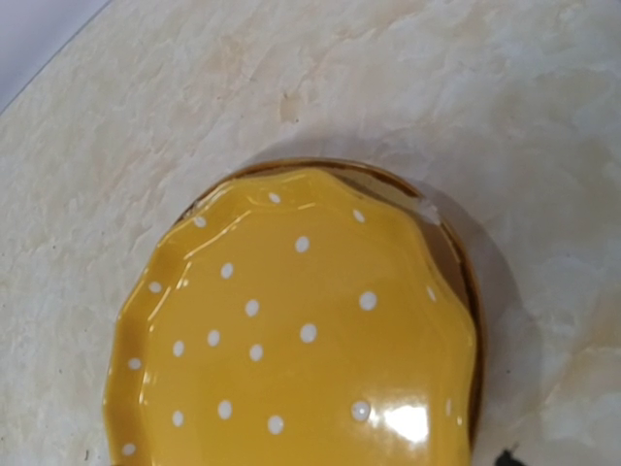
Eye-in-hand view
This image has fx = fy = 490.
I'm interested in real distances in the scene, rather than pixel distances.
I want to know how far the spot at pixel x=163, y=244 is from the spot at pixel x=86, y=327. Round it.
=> Best guess: 14 cm.
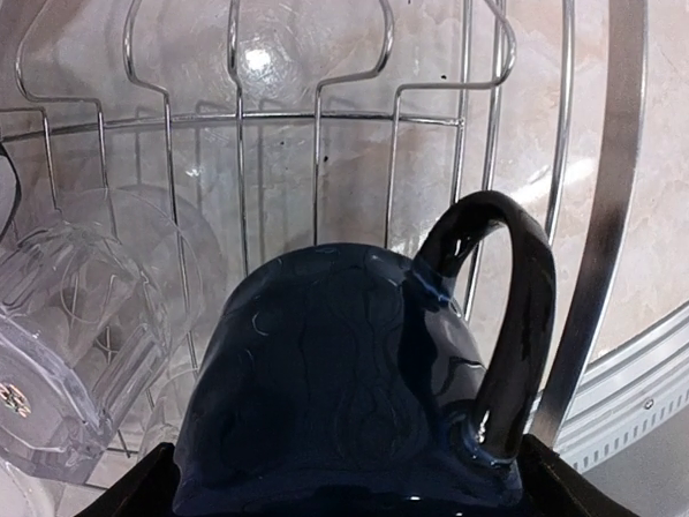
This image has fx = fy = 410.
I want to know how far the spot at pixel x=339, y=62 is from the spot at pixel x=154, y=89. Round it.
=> Best guess: 9 cm.
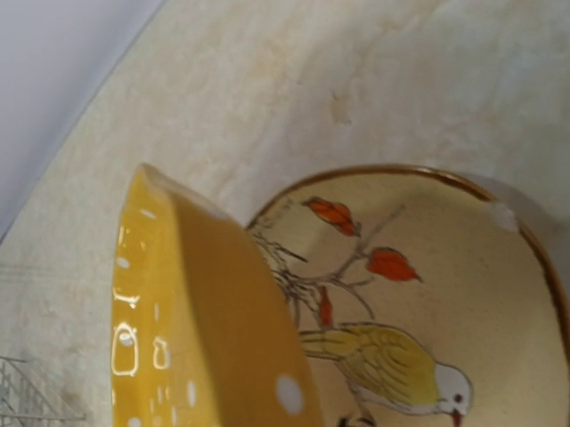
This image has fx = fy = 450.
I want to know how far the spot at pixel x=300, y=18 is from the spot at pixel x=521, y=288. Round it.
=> Best guess: 22 cm.
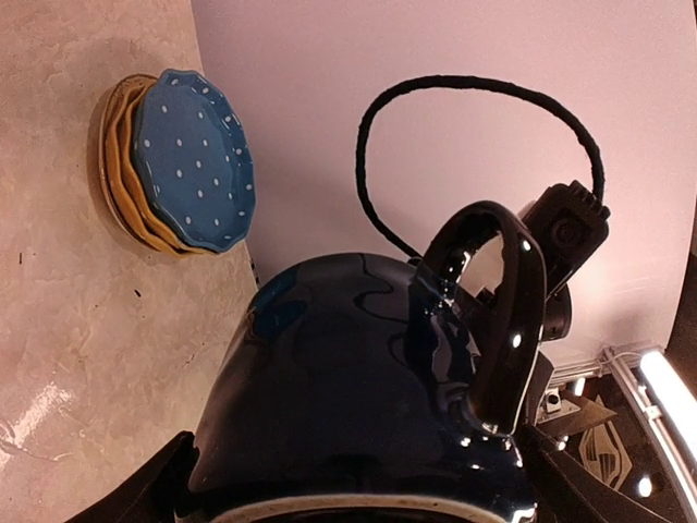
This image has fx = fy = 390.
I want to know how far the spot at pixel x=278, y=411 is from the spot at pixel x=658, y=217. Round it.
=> Best guess: 86 cm.
